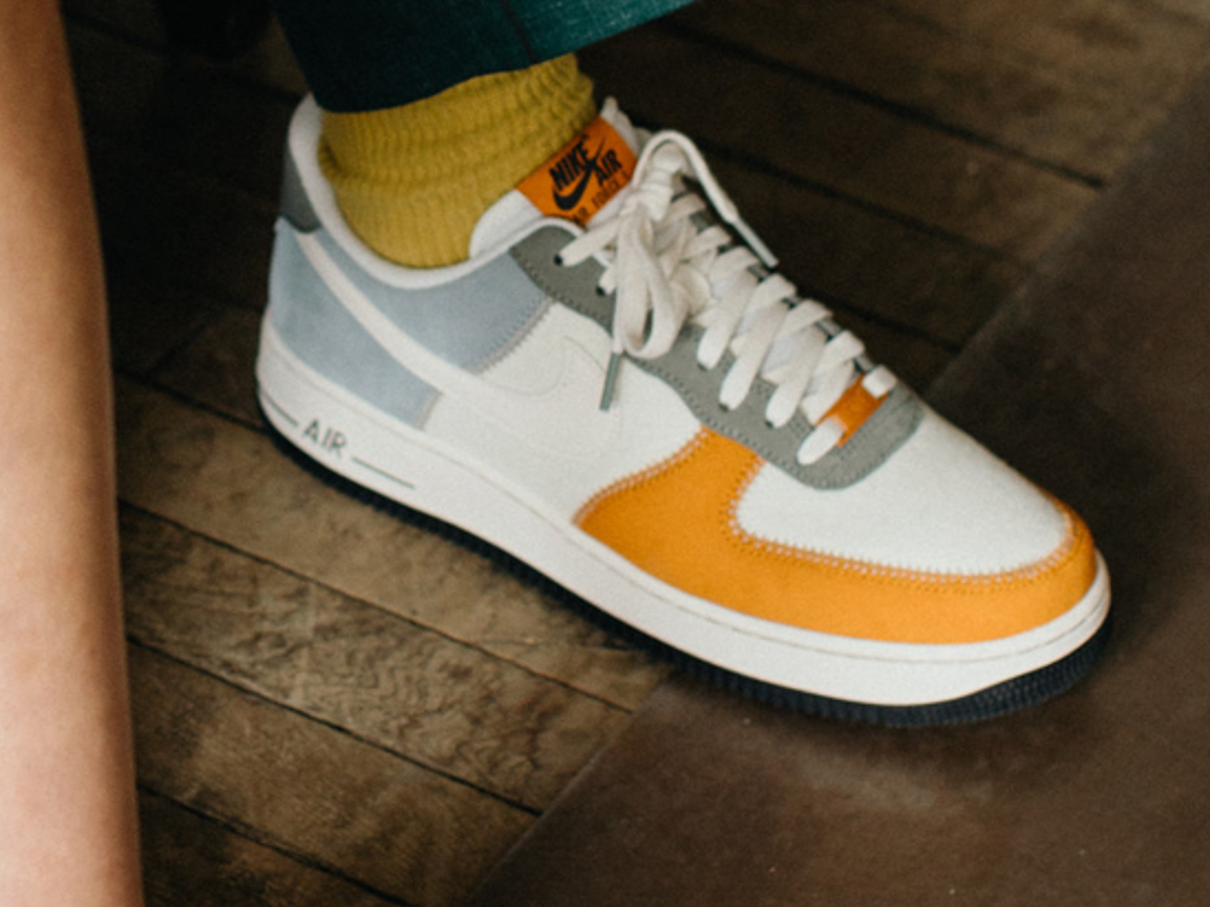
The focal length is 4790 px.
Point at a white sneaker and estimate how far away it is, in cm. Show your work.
Location: (674, 440)
Edge pixels: (277, 226), (1087, 656)
Apparent span = √((1087 − 277)² + (656 − 226)²) = 917 px
Real span ≈ 27.2 cm
Depth = focal length × real span / apparent span = 4790 × 27.2 / 917 = 142.1 cm
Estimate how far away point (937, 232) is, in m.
1.603
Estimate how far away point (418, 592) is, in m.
1.467
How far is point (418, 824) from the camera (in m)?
1.383
